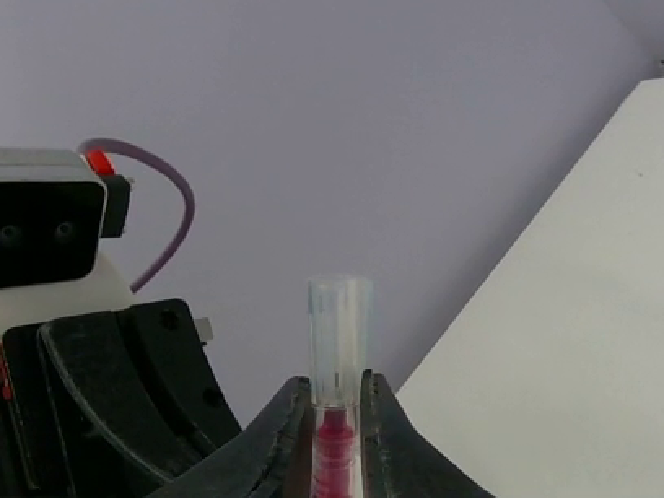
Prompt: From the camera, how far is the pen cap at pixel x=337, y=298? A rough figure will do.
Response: 14 centimeters

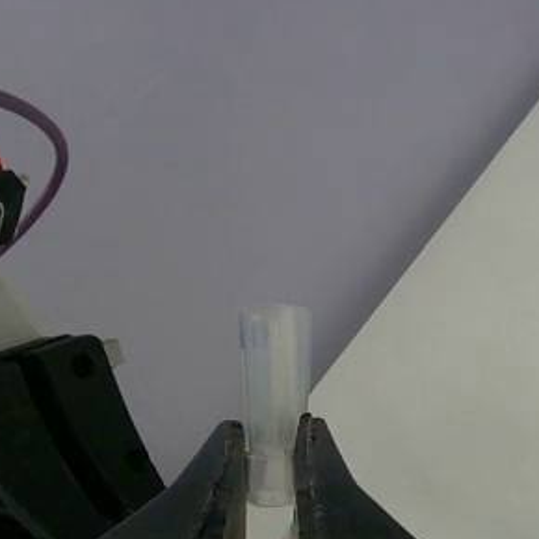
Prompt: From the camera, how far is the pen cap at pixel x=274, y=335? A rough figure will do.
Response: 14 centimeters

